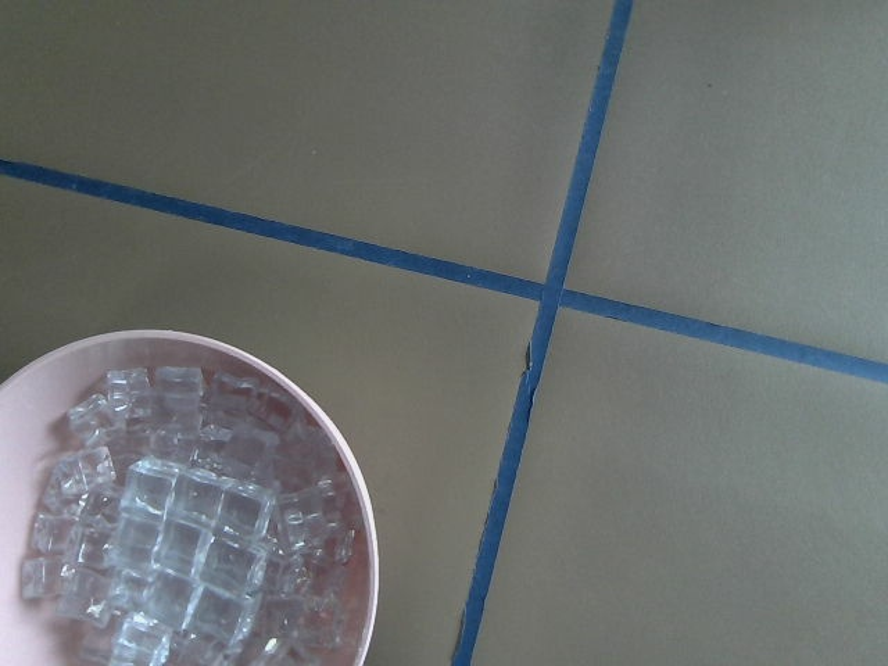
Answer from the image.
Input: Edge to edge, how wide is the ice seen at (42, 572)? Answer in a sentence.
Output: My estimate is 22 mm.
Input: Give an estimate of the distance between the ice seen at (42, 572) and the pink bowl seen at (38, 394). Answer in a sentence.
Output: I'd say 95 mm.
